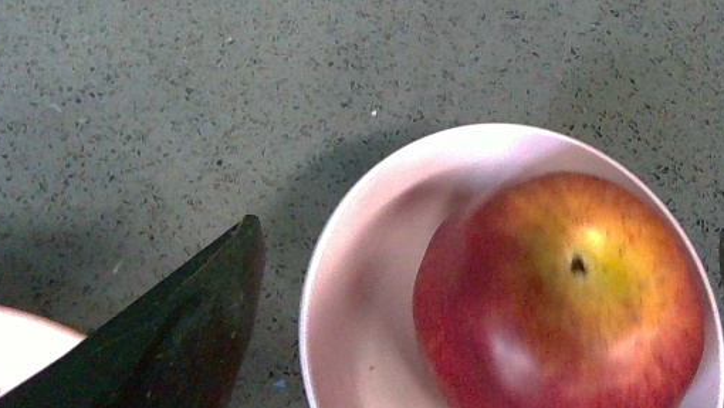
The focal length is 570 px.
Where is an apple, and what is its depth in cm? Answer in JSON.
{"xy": [560, 317], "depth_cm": 12.4}
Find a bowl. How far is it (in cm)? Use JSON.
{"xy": [374, 397], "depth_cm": 16.8}
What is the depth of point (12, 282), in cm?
18.7
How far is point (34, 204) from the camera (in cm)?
20.1
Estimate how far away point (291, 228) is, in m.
0.205
